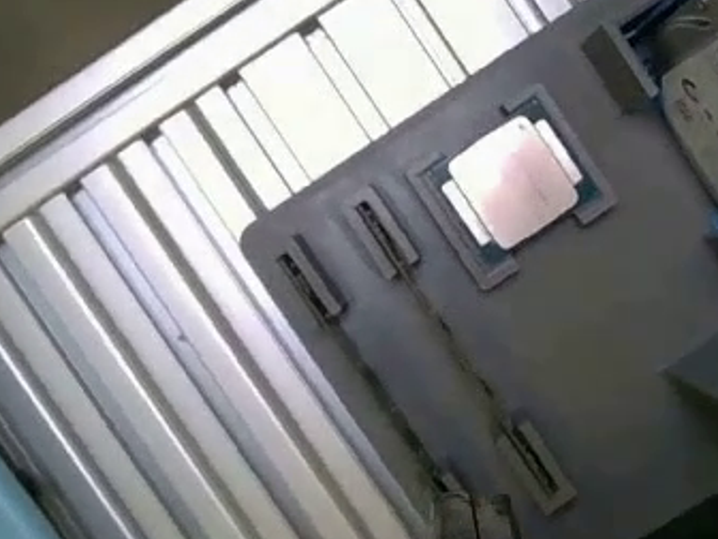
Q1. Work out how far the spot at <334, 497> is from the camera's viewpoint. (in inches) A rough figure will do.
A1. 14 inches

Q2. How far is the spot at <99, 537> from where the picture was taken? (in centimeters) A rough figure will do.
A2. 36 centimeters

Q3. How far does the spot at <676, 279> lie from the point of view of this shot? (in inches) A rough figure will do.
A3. 13 inches

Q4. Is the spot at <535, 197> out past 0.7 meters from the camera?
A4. no

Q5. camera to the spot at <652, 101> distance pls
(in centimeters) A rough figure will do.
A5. 34 centimeters

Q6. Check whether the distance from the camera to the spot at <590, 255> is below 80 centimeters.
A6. yes

